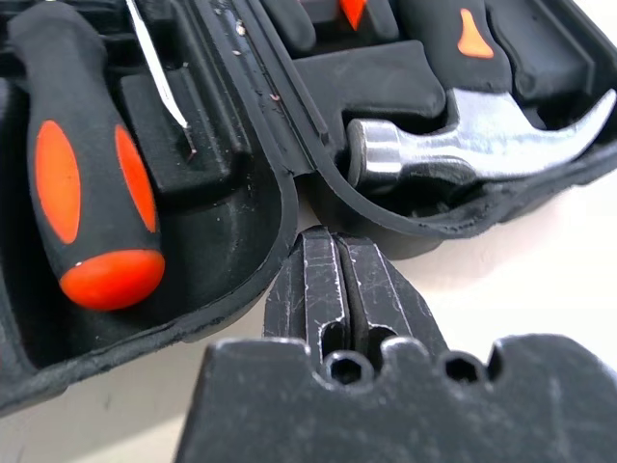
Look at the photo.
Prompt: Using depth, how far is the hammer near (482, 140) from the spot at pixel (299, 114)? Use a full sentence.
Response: Going straight from the hammer near (482, 140) to the spot at pixel (299, 114) covers 2.4in.

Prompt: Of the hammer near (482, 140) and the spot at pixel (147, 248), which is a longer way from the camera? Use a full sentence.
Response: Comparing the spot at pixel (147, 248) and the hammer near (482, 140), the more distant object is the hammer near (482, 140).

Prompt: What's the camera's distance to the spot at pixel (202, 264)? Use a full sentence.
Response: The camera sees the spot at pixel (202, 264) at a depth of 4.8in.

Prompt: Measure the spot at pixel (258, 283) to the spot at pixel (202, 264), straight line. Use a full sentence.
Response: The real-world distance between the spot at pixel (258, 283) and the spot at pixel (202, 264) is approximately 1.6in.

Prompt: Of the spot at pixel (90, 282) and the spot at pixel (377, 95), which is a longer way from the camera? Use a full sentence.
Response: Of the two, the spot at pixel (90, 282) and the spot at pixel (377, 95), the farther is the spot at pixel (377, 95).

